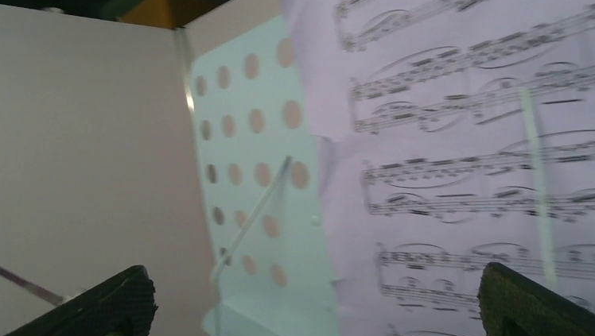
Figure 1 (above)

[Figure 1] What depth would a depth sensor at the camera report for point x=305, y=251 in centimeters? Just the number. 24.9
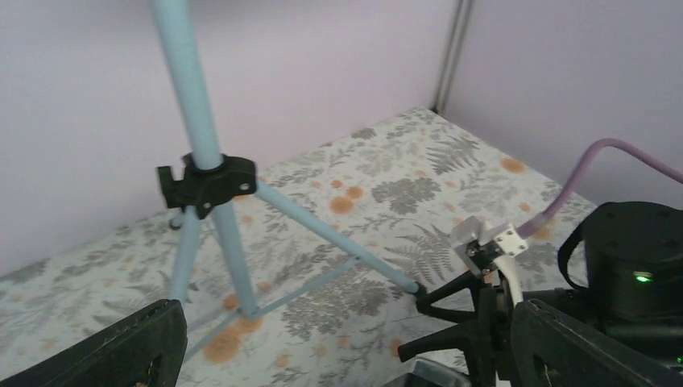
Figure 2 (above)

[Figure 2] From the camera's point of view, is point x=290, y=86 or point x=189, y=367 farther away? point x=290, y=86
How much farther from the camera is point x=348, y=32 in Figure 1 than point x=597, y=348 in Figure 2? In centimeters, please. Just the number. 12.0
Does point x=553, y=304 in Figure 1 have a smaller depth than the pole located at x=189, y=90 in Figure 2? Yes.
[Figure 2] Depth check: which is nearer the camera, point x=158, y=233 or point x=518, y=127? point x=158, y=233
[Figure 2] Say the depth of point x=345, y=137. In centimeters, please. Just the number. 74.7
